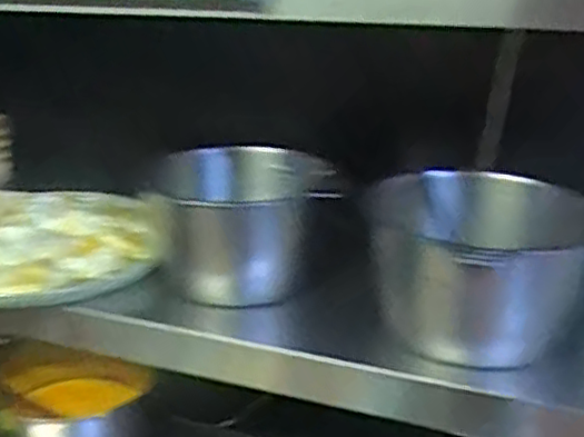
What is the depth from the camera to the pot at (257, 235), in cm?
65.2
